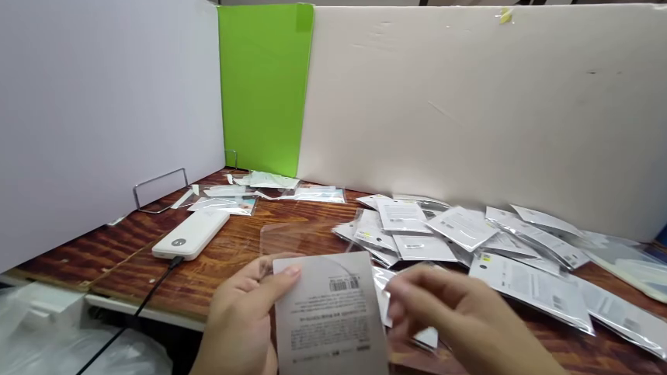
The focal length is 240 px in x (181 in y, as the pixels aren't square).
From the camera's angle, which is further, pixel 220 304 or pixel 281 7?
pixel 281 7

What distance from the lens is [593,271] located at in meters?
0.522

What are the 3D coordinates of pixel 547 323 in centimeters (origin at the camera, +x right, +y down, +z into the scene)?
(27.6, 23.0, 39.2)

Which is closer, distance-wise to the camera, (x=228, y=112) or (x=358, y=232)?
(x=358, y=232)

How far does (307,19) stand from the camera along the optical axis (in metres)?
0.493

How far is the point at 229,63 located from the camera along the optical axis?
1.937 ft

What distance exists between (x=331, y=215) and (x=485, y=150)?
420 mm

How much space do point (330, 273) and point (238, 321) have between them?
0.271ft

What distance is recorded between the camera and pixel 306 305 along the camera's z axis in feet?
0.717

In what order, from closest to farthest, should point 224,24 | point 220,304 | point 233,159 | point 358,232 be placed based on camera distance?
point 220,304
point 358,232
point 224,24
point 233,159

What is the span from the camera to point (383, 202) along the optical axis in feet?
1.884

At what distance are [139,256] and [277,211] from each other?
26.8 centimetres

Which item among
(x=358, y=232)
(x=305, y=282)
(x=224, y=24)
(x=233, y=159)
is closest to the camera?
(x=305, y=282)

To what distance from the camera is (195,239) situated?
406 mm

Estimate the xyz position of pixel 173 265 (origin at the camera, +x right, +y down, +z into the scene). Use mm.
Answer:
(-235, 148, 365)

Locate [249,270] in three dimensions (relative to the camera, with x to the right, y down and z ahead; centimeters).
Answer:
(-7.2, 9.1, 21.9)

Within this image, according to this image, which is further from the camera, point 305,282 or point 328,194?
point 328,194

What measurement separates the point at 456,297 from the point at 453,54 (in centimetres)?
60.4

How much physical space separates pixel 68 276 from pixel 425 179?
72.3 centimetres

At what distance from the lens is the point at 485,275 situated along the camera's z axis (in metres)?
0.428

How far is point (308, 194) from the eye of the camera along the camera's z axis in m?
0.678

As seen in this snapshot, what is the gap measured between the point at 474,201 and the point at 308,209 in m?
0.431

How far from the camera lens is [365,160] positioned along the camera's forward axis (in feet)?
2.211
